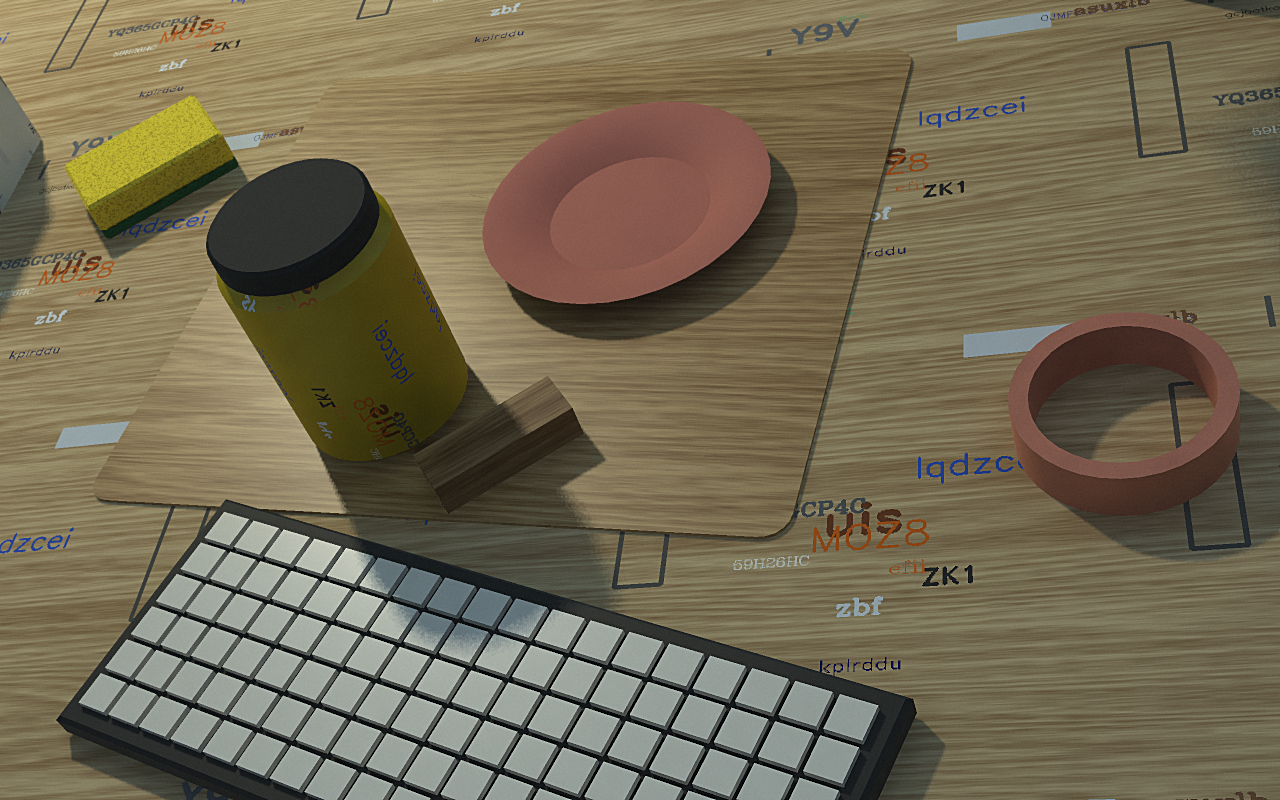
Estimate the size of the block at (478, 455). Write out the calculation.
Actual size ≈ 7.4 cm
Endpoints: (430, 484), (568, 403)
Apparent size = √((568 − 430)² + (484 − 403)²) = 160 px
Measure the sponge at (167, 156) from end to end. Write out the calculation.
Actual size ≈ 9.0 cm
Endpoints: (84, 203), (217, 129)
Apparent size = √((217 − 84)² + (203 − 129)²) = 152 px
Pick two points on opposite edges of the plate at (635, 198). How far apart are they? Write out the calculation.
Actual size ≈ 15.6 cm
Endpoints: (485, 249), (767, 155)
Apparent size = √((767 − 485)² + (249 − 155)²) = 297 px
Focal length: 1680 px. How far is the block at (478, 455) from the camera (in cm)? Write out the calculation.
Depth = focal length × actual size ÷ apparent size = 1680 × 7.4 ÷ 160 = 77.7 cm
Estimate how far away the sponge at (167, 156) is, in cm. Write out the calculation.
Depth = focal length × actual size ÷ apparent size = 1680 × 9.0 ÷ 152 = 99.5 cm
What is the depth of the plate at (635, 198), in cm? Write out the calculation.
Depth = focal length × actual size ÷ apparent size = 1680 × 15.6 ÷ 297 = 88.2 cm
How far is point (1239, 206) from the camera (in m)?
0.782
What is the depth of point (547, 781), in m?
0.651
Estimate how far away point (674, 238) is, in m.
0.865
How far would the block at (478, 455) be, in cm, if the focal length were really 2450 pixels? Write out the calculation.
Depth = focal length × actual size ÷ apparent size = 2450 × 7.4 ÷ 160 = 113.3 cm
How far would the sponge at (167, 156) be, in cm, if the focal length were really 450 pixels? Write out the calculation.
Depth = focal length × actual size ÷ apparent size = 450 × 9.0 ÷ 152 = 26.6 cm
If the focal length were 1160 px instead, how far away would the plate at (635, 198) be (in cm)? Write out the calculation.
Depth = focal length × actual size ÷ apparent size = 1160 × 15.6 ÷ 297 = 60.9 cm
